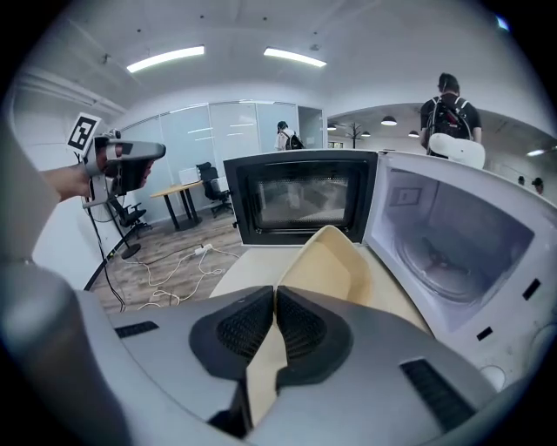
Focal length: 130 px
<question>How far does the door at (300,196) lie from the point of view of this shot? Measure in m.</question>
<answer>0.316</answer>
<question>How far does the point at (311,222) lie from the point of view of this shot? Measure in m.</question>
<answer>0.347</answer>
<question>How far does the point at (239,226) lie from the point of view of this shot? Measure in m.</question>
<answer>0.363</answer>
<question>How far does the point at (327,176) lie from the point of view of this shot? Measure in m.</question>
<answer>0.280</answer>
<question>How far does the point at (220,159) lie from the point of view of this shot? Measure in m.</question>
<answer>2.819</answer>
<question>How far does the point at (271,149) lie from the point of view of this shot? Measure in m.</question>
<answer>3.214</answer>
